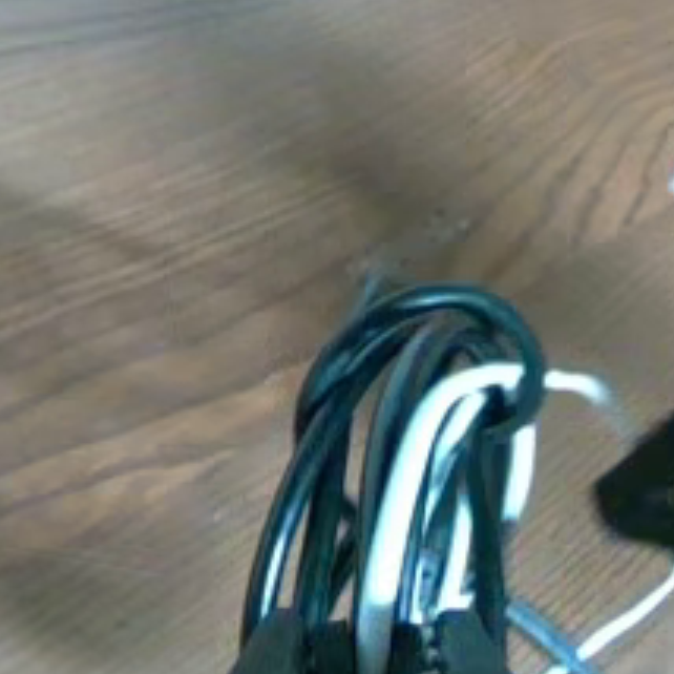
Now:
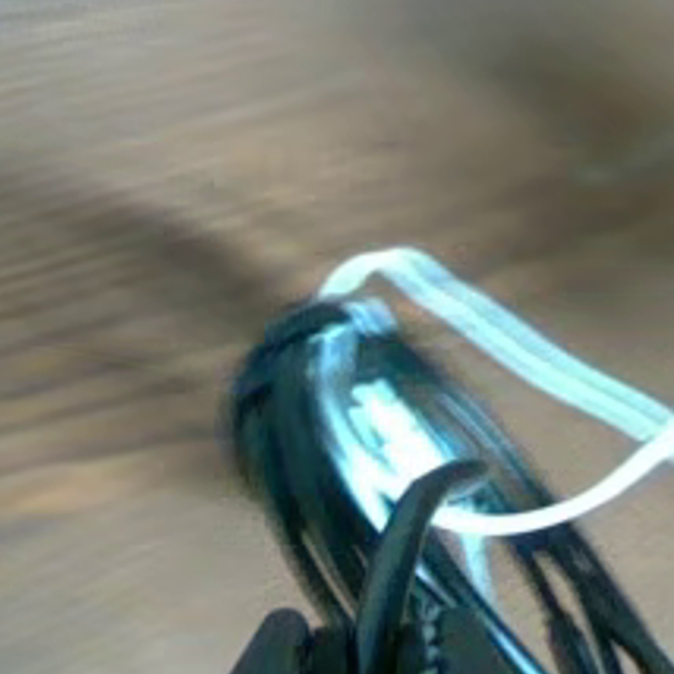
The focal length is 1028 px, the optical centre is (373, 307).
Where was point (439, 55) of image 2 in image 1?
[204, 149]
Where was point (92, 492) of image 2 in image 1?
out of view
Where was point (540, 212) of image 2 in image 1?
[315, 309]
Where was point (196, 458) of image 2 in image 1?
out of view
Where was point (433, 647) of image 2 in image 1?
on the gripper
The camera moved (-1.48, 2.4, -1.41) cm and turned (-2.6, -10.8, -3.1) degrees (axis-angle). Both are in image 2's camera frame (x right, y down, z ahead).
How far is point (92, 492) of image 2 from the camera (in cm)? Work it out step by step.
In image 1: out of view, so can't triangulate
Depth ≈ 34.4 cm
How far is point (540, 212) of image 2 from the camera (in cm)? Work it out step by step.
In image 1: (315, 309)
Lens distortion: small
Corrected for the turn = (315, 309) rotated by (2.6, 10.8, 3.1) degrees = (511, 264)
Parallax in y = 264 - 212 = 52 px
Pixels from centre = 264 - 307 = -43 px
Depth = (focal length * move down - pixels from centre * move ahead) / parallax = (1028 * 2.4 - (-43) * (-1.41)) / 52 = (2467.2 - 60.63) / 52 = 2406.57 / 52 = 46.3 cm
